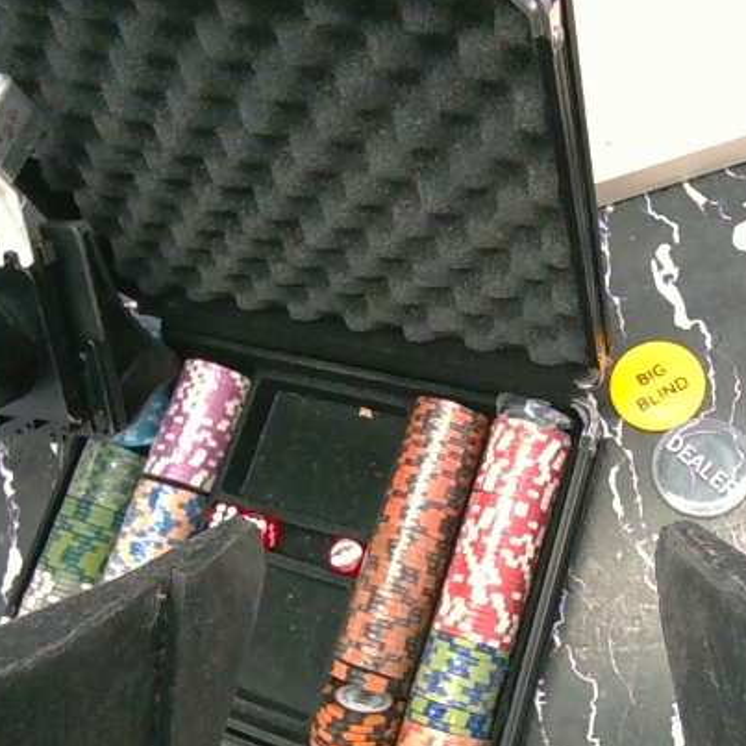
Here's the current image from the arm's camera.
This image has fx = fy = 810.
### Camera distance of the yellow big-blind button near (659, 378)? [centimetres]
41.9 cm

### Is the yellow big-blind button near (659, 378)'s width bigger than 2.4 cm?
Yes

